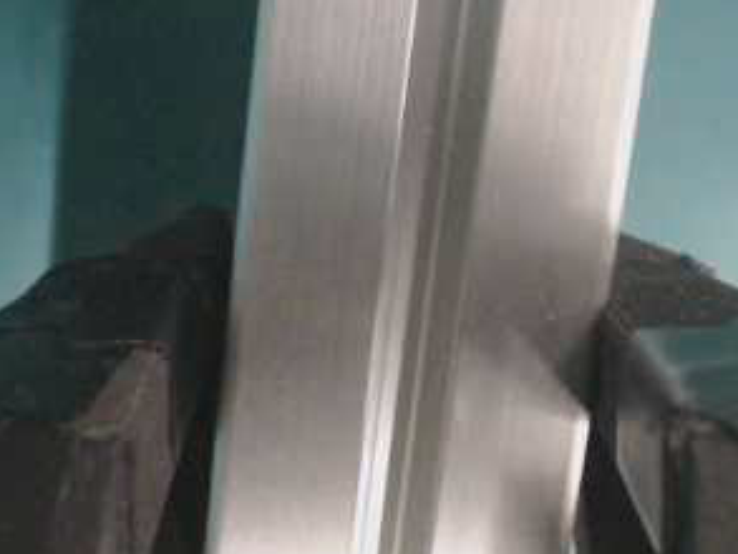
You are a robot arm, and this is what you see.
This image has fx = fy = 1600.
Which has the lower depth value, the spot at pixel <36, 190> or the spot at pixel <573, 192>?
the spot at pixel <573, 192>

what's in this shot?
A close, slightly blurry view of a silvery metal bar with a groove along its length, between two dark gripper fingers against a teal background.

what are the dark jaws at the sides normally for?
They're normally used to grip and hold objects.

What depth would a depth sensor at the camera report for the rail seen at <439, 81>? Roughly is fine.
123 mm

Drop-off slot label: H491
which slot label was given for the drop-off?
The drop-off slot label is H491.

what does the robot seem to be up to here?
Gripping or lining up on a metal piece

